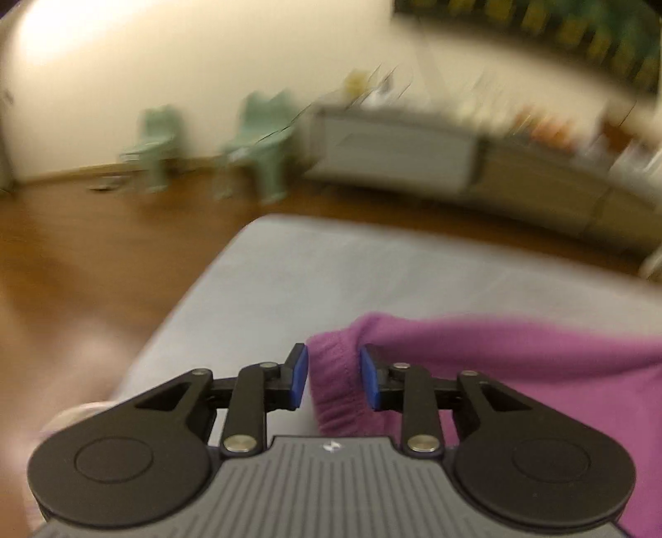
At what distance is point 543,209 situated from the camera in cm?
93.5

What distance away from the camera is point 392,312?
220 millimetres

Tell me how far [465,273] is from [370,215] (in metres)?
0.89

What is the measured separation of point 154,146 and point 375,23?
1.12 m

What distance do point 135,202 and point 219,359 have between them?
1.52 m

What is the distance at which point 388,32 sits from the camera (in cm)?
91.9

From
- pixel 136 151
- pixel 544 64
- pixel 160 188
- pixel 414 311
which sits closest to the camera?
pixel 414 311

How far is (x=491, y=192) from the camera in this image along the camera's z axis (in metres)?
0.96

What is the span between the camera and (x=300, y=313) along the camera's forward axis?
0.22 m

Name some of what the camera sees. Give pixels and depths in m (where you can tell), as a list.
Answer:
- purple garment [516, 372]
- grey table [331, 272]: 0.253 m

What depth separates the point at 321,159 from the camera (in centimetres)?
107.2

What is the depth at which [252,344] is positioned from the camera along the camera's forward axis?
0.20 m

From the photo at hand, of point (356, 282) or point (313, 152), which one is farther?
point (313, 152)

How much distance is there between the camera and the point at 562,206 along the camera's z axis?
2.960ft

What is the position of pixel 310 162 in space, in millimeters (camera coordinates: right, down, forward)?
(-84, -457, 1093)

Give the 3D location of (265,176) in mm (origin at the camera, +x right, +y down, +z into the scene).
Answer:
(-264, -426, 1147)

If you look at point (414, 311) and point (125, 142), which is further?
point (125, 142)

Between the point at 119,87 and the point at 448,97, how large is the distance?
5.785ft
